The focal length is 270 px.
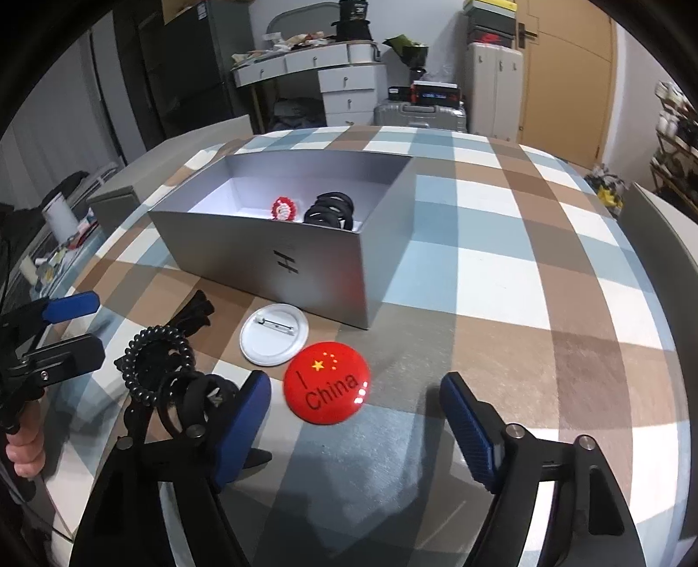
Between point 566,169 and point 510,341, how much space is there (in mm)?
380

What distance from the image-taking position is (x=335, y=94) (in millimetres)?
1357

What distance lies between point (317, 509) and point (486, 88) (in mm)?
1655

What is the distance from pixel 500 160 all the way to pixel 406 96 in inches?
46.76

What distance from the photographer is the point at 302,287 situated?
14.5 centimetres

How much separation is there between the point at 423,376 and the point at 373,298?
4.8 cm

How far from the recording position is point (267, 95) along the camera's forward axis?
1.690 metres

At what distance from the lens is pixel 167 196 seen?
0.587ft

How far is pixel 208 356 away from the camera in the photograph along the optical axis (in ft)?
0.478

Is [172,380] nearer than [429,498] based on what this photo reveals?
No

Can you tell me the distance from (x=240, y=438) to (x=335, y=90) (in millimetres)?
1746

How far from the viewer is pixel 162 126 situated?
1.736 meters

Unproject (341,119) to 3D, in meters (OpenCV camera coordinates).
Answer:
(-0.055, -1.034, 1.486)

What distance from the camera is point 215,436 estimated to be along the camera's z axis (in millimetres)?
66

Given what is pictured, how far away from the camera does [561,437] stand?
87mm

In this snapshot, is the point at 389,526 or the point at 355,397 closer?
the point at 389,526

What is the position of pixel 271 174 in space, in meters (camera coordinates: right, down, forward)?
(-0.068, -0.096, 0.218)

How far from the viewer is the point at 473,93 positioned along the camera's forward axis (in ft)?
3.575

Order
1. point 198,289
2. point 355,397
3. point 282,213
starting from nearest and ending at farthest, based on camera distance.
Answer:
point 355,397, point 198,289, point 282,213

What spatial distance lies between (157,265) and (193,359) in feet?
0.473

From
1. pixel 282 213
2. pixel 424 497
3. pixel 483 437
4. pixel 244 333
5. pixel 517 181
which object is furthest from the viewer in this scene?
pixel 517 181

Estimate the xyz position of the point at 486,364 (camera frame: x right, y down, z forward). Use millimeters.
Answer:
(72, 41, 124)

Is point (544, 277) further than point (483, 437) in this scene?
Yes
